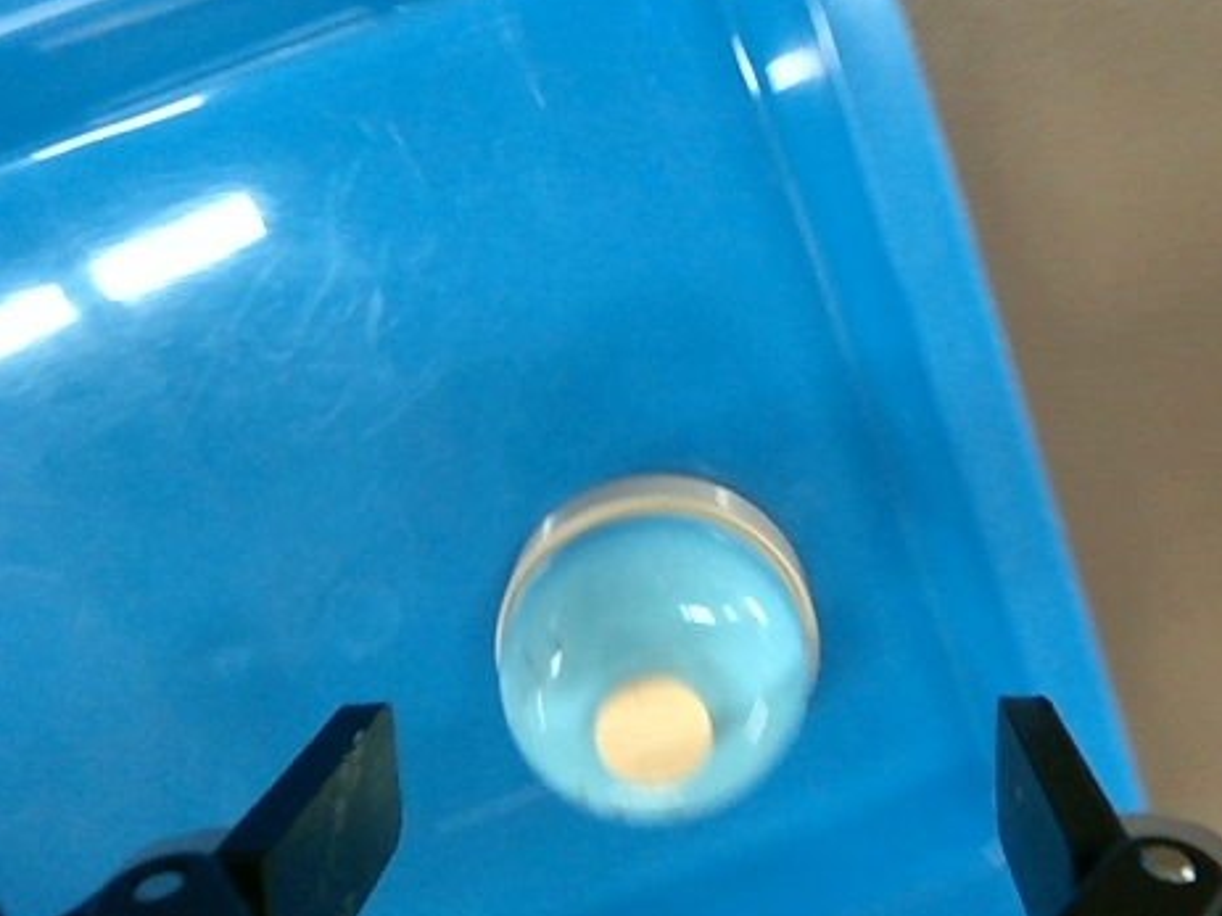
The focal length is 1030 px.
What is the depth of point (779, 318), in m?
0.21
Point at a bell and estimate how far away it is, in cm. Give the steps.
Location: (658, 648)
Opposite edges: (615, 481), (699, 817)
Apparent span = sqrt((699 - 615)^2 + (817 - 481)^2) = 346 px
Actual span ≈ 6.6 cm
Depth = focal length * actual span / apparent span = 1030 * 6.6 / 346 = 19.6 cm
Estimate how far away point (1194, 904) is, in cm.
9.8
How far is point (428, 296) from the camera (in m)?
0.20
